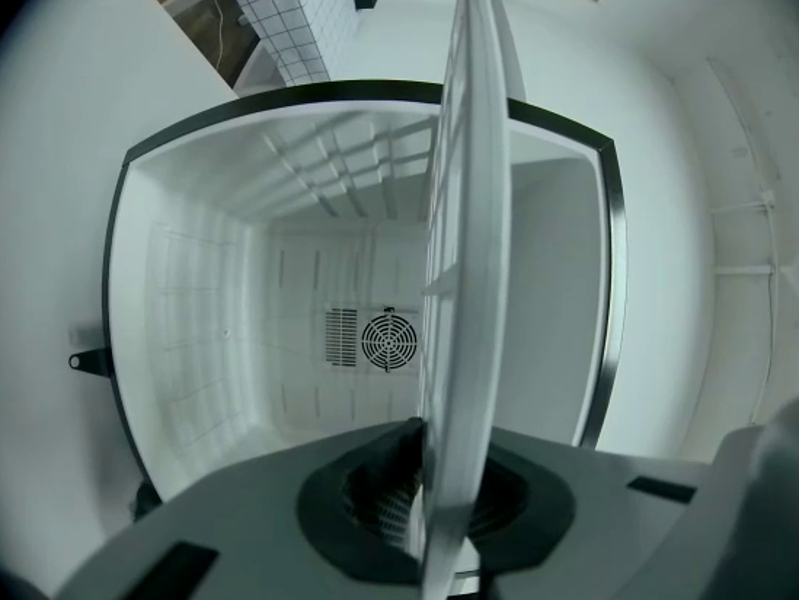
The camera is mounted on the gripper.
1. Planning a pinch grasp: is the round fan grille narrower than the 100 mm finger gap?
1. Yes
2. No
1
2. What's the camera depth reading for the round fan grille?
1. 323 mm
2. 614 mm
1
